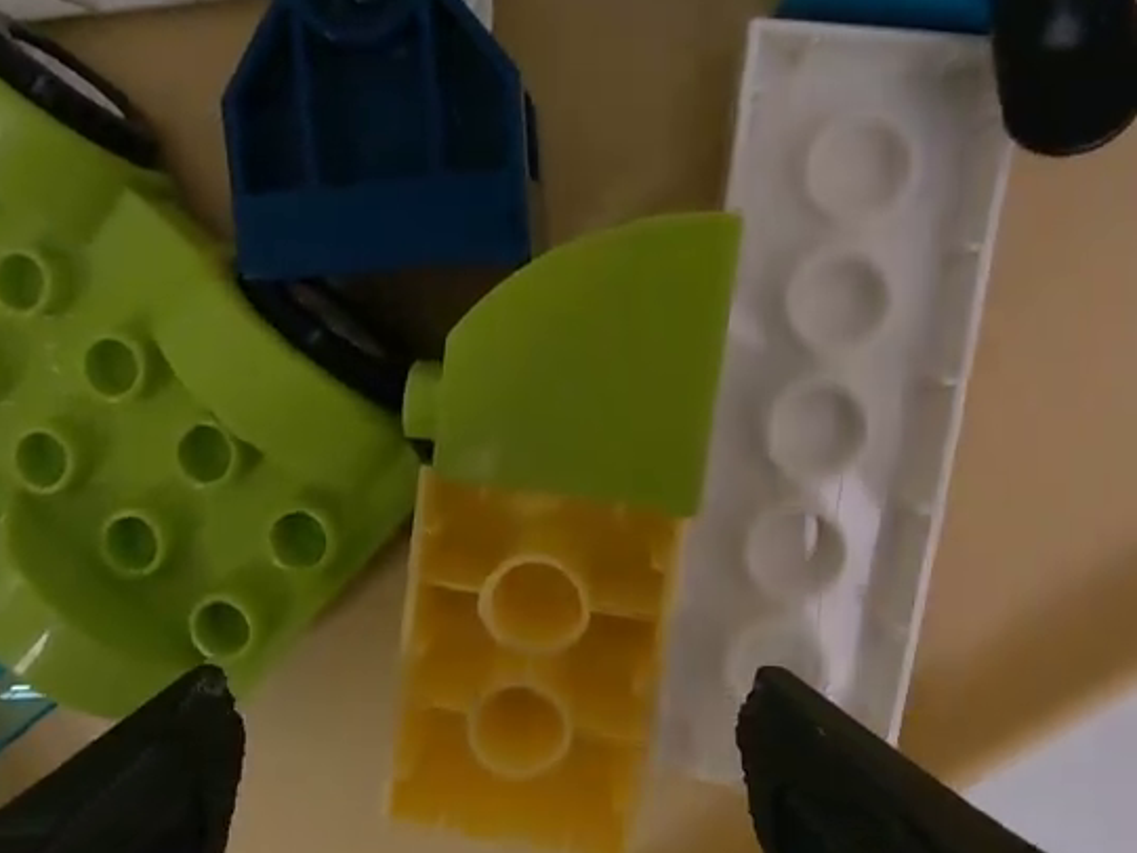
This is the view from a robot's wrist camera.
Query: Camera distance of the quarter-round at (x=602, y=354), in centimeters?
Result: About 8.7 centimeters
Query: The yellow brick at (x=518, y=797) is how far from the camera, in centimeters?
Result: About 9.8 centimeters
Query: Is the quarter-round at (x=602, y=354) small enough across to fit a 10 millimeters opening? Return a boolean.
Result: False
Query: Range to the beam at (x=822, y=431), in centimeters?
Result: About 10.5 centimeters
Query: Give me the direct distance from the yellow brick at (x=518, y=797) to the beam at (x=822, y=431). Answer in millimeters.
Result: About 59 millimeters
